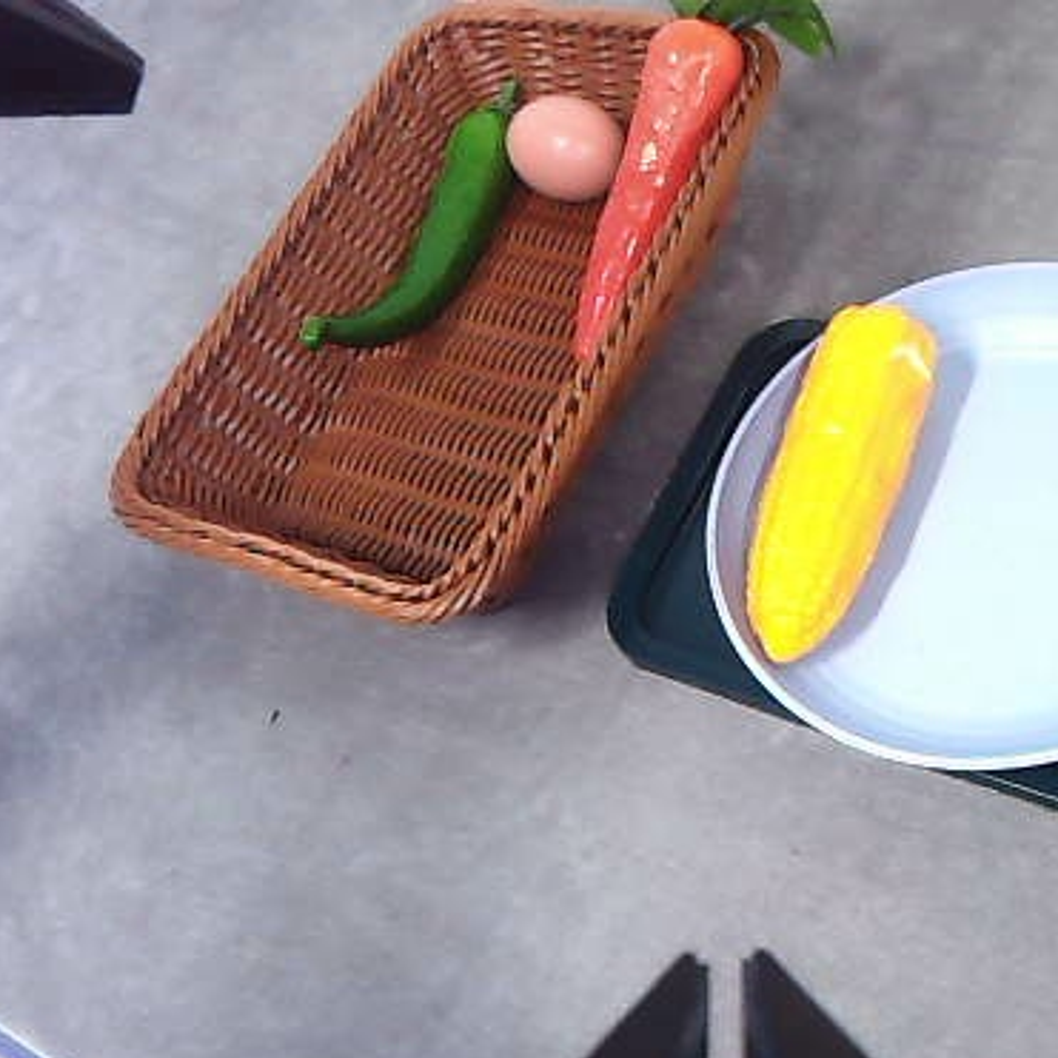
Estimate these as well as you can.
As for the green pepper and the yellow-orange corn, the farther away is the green pepper.
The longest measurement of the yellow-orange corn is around 13 centimeters.
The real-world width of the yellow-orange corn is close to 4 centimeters.
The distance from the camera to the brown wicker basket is 56 centimeters.
